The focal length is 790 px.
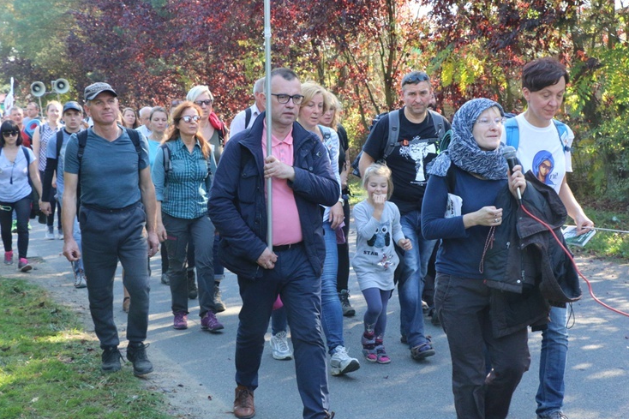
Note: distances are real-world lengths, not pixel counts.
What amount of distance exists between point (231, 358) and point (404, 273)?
1.56 metres

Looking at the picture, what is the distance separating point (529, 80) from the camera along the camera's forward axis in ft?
15.0

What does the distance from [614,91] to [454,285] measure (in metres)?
8.39

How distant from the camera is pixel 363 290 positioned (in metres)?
6.09

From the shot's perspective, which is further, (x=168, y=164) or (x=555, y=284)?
(x=168, y=164)

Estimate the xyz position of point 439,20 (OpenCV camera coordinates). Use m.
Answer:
(1.90, -2.87, 12.05)

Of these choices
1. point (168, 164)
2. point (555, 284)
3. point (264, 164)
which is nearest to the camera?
point (555, 284)

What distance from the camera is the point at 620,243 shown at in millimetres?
10370

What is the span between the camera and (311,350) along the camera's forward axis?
14.9 feet

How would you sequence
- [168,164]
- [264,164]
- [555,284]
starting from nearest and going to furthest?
[555,284]
[264,164]
[168,164]

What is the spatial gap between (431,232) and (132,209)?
102 inches

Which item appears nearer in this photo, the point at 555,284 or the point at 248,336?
the point at 555,284

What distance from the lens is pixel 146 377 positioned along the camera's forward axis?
5.83 metres

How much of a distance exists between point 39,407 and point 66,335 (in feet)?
6.31

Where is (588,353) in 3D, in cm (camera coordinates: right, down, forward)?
(213, 112, 617)

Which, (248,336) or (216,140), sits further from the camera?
(216,140)

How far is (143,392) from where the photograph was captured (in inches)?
212

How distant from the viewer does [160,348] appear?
6747 millimetres

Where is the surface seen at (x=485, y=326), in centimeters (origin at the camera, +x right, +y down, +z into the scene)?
(89, 61, 415)

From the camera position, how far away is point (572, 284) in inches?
155

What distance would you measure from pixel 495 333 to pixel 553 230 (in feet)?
1.92

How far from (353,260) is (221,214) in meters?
1.86

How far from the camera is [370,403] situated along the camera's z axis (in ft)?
17.4
